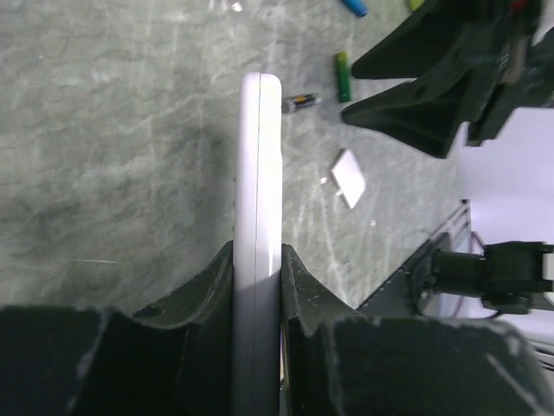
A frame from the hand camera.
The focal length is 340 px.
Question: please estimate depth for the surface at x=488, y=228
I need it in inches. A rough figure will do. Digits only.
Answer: 28

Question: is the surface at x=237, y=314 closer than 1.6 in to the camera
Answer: No.

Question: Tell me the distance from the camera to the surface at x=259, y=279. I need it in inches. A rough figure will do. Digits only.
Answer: 4

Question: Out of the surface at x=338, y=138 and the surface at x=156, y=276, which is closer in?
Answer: surface at x=156, y=276

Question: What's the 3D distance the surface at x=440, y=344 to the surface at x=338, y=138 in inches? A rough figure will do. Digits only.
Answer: 11

